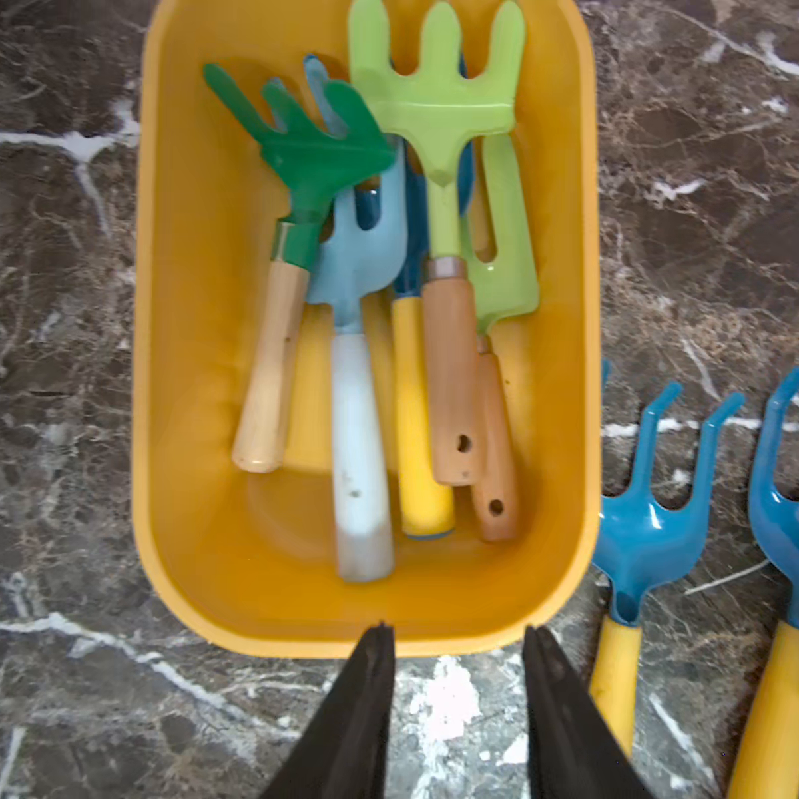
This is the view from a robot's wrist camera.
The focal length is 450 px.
1. How far away is the pale blue handle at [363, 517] from the hand's fingertips in metres?
~0.108 meters
